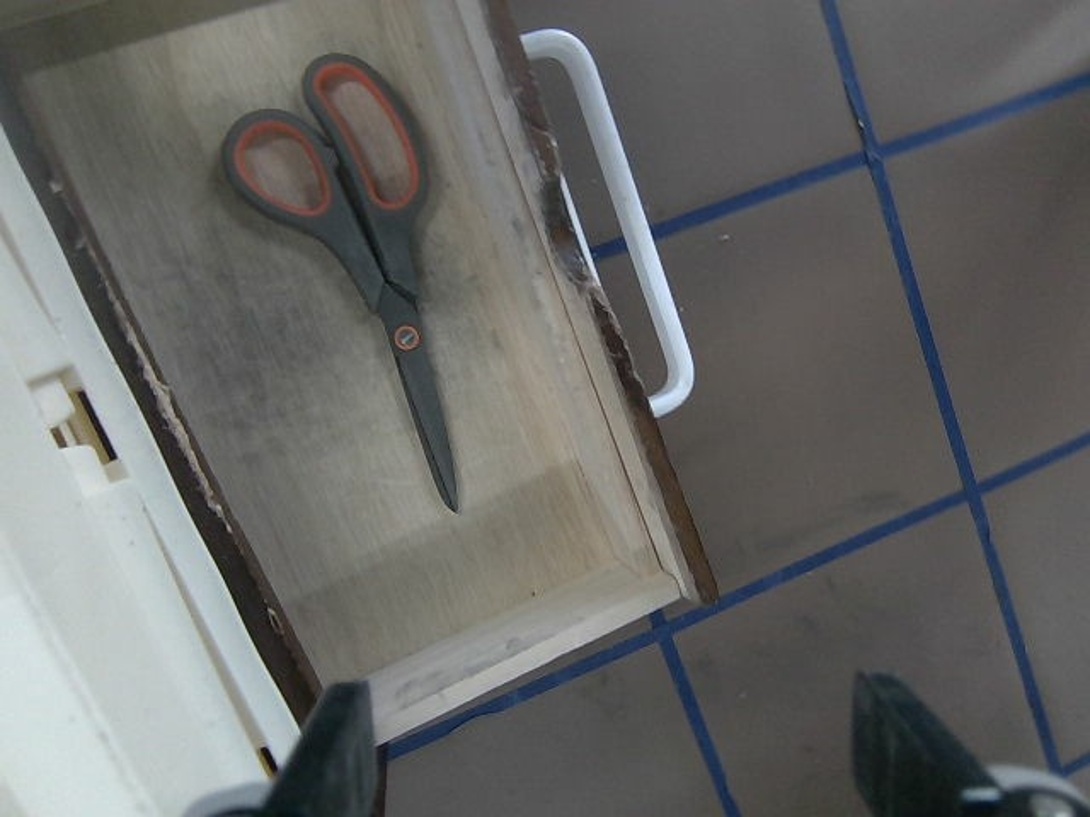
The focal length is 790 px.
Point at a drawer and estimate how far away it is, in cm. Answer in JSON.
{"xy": [251, 353], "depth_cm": 33.6}
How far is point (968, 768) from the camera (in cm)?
11.1
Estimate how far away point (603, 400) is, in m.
0.32
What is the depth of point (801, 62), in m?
0.50
